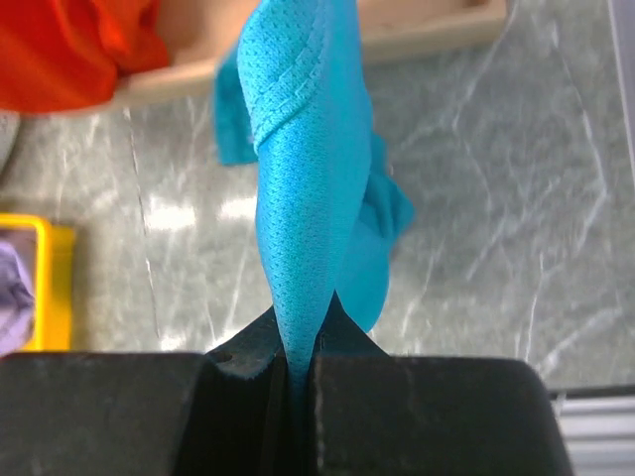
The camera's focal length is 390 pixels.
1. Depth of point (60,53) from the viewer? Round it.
15 inches.
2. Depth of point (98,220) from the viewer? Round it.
21 inches.
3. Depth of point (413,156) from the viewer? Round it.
18 inches.
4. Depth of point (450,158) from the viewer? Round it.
18 inches.
